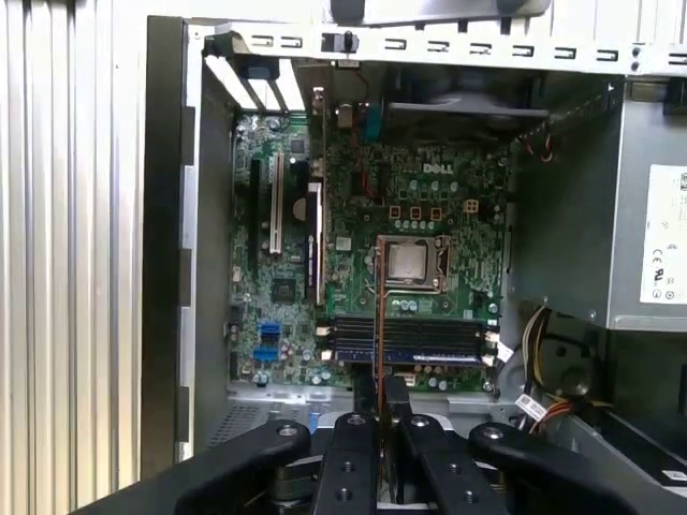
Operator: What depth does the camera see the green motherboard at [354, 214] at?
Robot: 38.0 cm
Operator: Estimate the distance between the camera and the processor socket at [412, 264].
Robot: 37.8 cm
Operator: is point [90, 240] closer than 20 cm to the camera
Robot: no
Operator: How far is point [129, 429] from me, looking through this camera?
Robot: 40.6 cm
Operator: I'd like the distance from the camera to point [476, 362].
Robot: 36.6 cm
